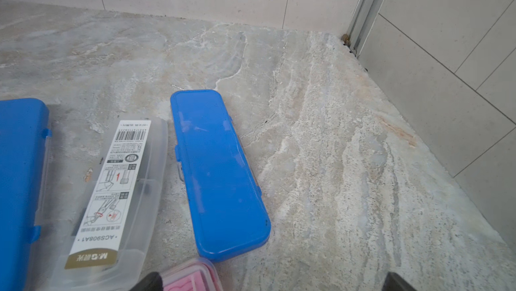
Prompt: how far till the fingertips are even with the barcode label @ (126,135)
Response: 4.2 inches

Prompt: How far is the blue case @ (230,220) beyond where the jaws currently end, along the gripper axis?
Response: 2.2 inches

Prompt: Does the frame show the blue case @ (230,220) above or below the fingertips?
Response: above

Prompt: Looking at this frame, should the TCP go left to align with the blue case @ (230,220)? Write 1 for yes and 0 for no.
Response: 1

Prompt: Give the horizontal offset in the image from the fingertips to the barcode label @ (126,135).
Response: left: 4.7 inches

